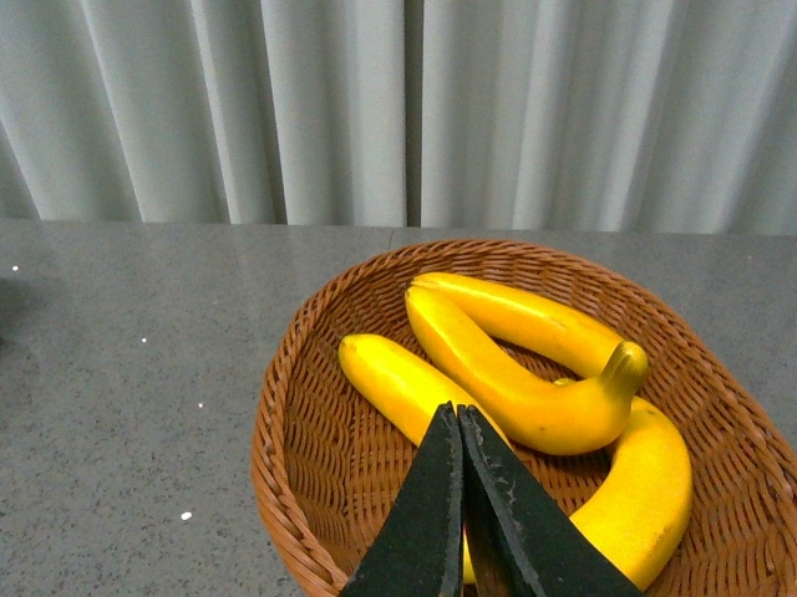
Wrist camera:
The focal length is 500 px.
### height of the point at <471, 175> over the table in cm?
approx. 6.0 centimetres

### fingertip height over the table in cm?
approx. 17.0 centimetres

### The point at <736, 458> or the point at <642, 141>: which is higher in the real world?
the point at <642, 141>

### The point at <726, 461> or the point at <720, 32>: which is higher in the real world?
the point at <720, 32>

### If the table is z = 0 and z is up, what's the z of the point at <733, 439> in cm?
approx. 5.1 centimetres

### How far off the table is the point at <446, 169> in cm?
approx. 7.4 centimetres

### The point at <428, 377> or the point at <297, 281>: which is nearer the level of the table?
the point at <297, 281>

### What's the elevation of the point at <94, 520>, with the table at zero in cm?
approx. 0.0 centimetres

